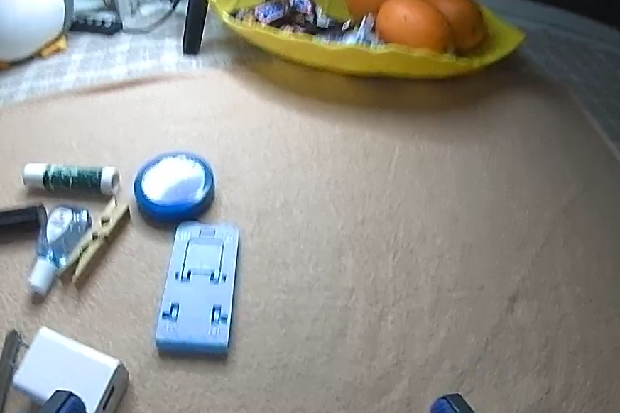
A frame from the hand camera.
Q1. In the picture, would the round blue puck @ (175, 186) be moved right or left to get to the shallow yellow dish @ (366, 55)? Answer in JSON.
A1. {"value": "right"}

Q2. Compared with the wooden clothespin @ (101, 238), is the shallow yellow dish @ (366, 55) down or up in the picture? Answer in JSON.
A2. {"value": "up"}

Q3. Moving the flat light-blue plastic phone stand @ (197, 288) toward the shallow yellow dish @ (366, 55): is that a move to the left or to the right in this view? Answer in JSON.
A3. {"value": "right"}

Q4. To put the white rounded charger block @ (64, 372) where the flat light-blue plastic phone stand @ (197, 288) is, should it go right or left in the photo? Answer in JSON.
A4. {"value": "right"}

